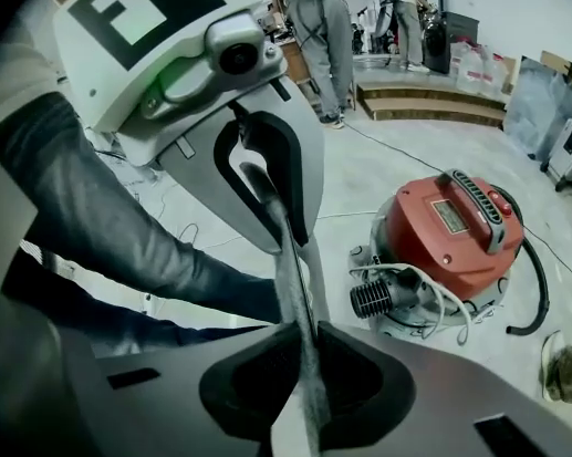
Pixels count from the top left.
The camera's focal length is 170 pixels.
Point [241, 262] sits 0.82 meters from the camera.
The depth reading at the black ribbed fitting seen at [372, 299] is 0.20 meters.
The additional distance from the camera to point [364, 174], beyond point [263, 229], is 0.76 meters.
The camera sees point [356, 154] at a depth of 0.99 meters.
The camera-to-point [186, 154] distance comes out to 0.09 meters.
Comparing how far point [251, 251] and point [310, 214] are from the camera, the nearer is point [310, 214].
